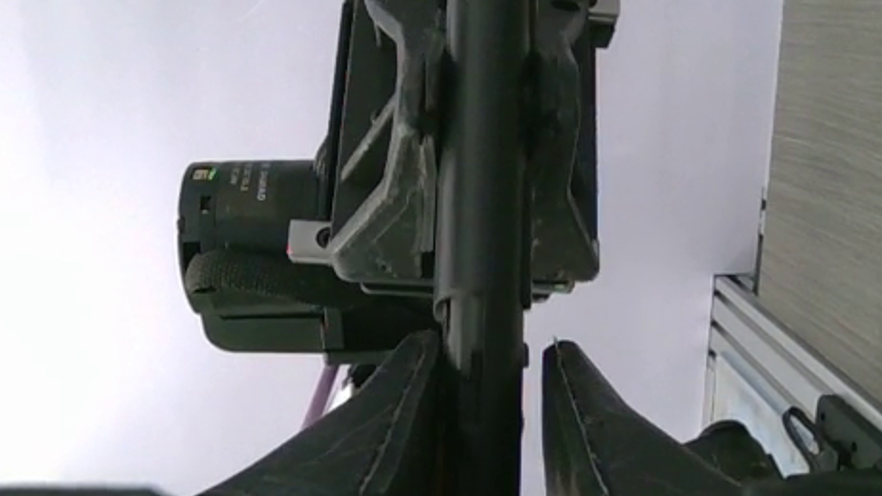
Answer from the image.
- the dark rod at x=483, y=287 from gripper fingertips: 3.1 cm
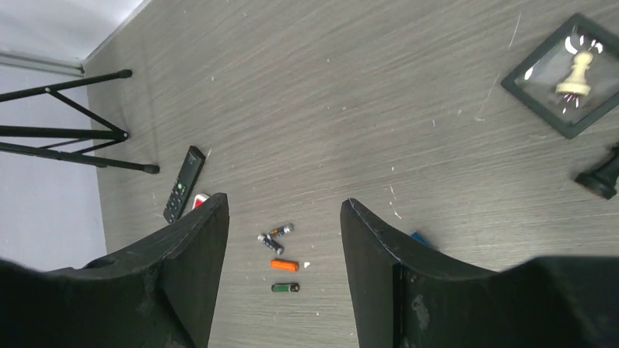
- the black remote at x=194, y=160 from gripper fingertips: 43.7 cm
